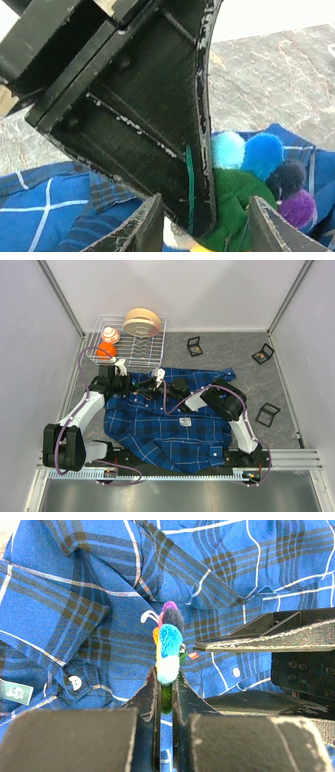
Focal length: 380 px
From the hand's current position, the brooch @ 256,178 is to the right.
Looking through the camera, the brooch @ 256,178 is about 6.3 inches away.
